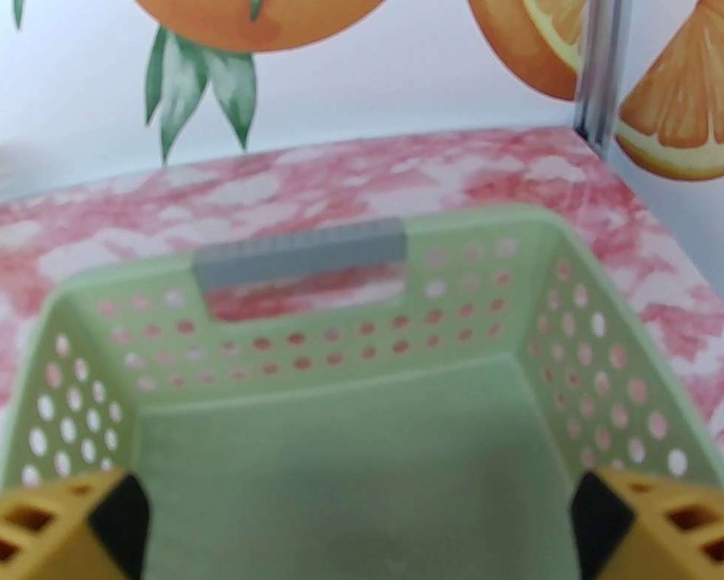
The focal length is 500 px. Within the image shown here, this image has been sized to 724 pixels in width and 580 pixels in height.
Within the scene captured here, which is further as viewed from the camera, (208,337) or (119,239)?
(119,239)

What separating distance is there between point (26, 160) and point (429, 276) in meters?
0.444

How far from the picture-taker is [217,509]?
0.184m

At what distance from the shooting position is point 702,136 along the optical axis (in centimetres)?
31.2

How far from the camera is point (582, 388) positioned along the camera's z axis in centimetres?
17.4

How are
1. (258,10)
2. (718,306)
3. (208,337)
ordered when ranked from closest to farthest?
(208,337) < (718,306) < (258,10)

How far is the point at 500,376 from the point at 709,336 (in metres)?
0.139

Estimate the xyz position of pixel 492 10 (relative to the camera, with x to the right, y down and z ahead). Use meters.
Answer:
(0.118, -0.249, 0.381)

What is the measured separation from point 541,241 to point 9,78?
473 millimetres

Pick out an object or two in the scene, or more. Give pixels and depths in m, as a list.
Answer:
- pale-green basket [480,222]: 0.184 m

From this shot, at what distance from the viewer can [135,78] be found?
1.242 feet

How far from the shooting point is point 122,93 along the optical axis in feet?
1.264

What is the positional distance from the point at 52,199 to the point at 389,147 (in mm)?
313

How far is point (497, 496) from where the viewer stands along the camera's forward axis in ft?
0.602

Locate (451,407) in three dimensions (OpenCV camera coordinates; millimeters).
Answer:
(40, 53, 218)

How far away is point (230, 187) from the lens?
37.1 cm

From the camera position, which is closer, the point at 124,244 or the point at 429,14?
the point at 124,244

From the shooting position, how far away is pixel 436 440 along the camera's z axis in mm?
206
